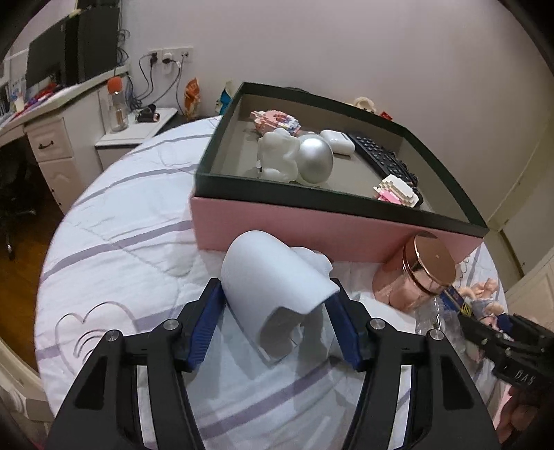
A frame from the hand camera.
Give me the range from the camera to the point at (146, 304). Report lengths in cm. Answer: 10.2 cm
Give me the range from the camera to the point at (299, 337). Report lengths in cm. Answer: 11.0 cm
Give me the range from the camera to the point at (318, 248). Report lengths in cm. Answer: 13.9 cm
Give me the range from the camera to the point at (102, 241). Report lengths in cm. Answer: 11.8 cm
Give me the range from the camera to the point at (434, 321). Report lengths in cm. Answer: 11.7 cm
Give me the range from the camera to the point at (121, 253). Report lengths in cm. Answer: 11.7 cm
